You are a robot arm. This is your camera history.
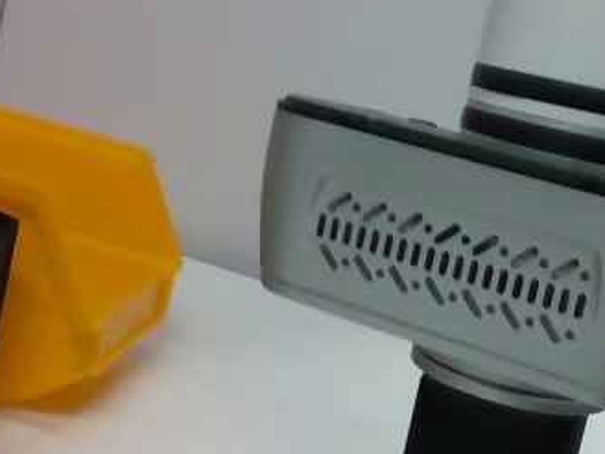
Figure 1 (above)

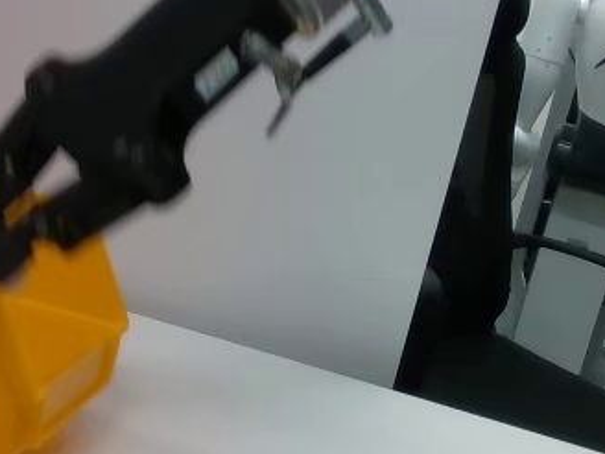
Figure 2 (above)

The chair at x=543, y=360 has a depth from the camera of 2148mm.
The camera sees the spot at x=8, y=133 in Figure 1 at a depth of 672mm.
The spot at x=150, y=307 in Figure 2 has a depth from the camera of 921mm.
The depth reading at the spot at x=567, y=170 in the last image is 2508mm.
